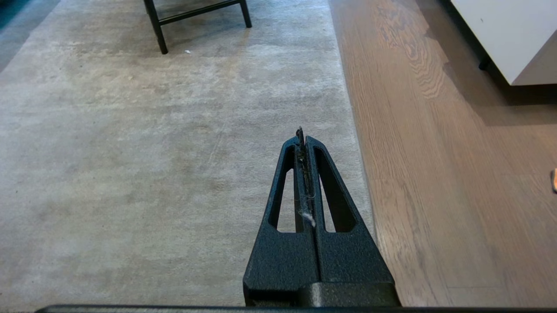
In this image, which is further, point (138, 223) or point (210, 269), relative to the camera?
point (138, 223)

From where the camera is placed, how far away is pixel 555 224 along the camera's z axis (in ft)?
2.394

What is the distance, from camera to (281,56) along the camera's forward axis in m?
1.179

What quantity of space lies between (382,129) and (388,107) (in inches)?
4.21

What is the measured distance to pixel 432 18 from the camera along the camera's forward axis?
4.231 feet

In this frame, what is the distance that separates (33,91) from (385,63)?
1.431m

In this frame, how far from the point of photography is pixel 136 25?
1.374 meters

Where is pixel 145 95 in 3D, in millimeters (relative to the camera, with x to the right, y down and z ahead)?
(-514, -253, 1083)

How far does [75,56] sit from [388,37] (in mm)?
1399

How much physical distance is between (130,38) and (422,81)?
4.257 feet

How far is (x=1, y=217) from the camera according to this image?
2.716ft

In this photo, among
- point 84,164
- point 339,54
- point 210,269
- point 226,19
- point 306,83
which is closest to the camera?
point 210,269

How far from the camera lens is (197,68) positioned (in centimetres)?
116.0

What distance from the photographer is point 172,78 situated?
3.708ft

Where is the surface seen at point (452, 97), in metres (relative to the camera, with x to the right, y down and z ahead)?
(0.625, -0.229, 1.006)

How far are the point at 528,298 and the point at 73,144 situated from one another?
137.8 cm

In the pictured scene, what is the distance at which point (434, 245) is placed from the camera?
2.365ft

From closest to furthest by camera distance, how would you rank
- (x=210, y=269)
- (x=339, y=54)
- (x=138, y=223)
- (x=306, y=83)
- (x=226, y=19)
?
(x=210, y=269) → (x=138, y=223) → (x=306, y=83) → (x=339, y=54) → (x=226, y=19)

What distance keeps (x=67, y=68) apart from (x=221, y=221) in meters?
1.039

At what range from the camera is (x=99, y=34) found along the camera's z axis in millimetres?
1345

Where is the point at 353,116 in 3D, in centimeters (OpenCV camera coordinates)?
(26.1, -15.6, 97.6)

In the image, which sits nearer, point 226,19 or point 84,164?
point 84,164

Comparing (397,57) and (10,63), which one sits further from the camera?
(10,63)
